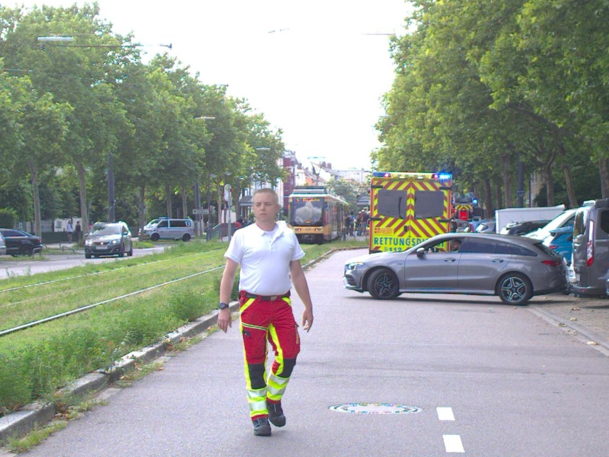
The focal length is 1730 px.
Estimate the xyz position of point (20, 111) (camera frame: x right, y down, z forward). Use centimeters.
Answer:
(-1209, -495, 7374)

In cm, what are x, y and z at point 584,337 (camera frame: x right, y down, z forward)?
(395, 153, 2442)

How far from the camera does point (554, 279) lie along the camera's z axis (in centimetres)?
3486

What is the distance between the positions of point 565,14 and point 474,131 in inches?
1689

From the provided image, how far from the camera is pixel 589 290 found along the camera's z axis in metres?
33.2

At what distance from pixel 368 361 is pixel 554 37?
54.9ft

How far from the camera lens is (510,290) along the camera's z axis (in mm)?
35058

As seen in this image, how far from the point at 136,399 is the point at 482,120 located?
201 ft

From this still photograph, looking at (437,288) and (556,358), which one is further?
(437,288)

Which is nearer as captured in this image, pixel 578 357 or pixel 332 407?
pixel 332 407

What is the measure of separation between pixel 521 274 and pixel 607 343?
38.8 ft

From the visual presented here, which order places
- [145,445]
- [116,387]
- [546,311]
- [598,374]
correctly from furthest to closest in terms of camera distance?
[546,311]
[598,374]
[116,387]
[145,445]

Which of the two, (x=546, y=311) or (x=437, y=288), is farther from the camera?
(x=437, y=288)

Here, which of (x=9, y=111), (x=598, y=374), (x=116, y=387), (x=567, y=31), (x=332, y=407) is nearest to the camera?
(x=332, y=407)

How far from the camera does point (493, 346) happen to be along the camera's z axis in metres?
22.1

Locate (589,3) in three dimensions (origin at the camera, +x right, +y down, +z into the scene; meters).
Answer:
(5.49, -4.32, 33.50)

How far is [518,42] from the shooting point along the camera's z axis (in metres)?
36.2

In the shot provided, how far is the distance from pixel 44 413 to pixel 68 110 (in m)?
65.6

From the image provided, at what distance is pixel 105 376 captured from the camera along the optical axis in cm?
1554

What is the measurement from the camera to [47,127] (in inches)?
3046

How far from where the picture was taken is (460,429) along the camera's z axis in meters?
12.9

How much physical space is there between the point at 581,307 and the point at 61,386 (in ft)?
66.1

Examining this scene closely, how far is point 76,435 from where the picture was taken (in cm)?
1209
